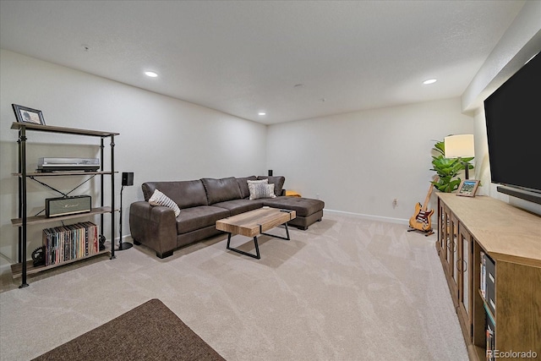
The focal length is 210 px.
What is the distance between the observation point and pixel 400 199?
167 inches

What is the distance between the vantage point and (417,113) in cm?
404

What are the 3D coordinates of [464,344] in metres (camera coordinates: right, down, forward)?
(1.25, 1.06, 1.36)

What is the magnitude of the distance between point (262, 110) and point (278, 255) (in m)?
3.17

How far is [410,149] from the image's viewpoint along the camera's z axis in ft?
13.5

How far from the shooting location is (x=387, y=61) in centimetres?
247

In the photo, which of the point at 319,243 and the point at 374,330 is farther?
the point at 319,243

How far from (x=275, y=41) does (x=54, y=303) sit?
121 inches

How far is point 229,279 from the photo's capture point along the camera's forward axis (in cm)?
215

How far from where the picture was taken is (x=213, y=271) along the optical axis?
2.31 meters

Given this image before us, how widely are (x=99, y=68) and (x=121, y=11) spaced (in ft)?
4.48

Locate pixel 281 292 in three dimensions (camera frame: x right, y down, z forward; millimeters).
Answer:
(104, 1028, 1928)

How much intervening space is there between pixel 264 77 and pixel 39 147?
2894 mm

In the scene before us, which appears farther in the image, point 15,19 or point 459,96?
point 459,96

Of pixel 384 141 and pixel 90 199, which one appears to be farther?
pixel 384 141

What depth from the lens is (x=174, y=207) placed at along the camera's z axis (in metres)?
2.94

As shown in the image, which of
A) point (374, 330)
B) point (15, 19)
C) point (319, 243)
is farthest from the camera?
point (319, 243)

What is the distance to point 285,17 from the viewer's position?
1759mm

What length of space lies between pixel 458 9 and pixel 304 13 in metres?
1.21

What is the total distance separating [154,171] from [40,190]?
4.44ft

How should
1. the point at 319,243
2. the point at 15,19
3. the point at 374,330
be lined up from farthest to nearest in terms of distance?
the point at 319,243, the point at 15,19, the point at 374,330

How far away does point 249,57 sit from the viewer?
2432mm

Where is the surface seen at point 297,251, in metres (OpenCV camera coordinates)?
(0.37, 0.96, 2.85)
